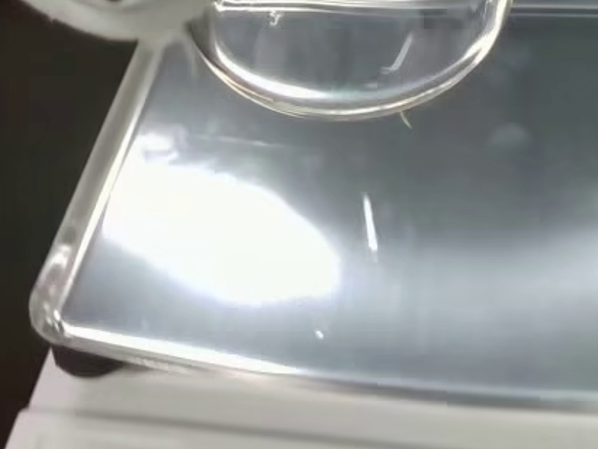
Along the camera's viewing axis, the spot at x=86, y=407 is 24.5 cm out.
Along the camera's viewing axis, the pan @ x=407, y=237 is 25.8 cm out.
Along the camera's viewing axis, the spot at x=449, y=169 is 27.2 cm out.
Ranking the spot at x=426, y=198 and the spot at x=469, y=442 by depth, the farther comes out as the spot at x=426, y=198.
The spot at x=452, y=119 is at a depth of 28.6 cm.
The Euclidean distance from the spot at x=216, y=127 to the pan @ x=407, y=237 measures 7.8 cm.
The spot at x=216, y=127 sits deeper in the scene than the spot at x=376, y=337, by 5.7 cm.
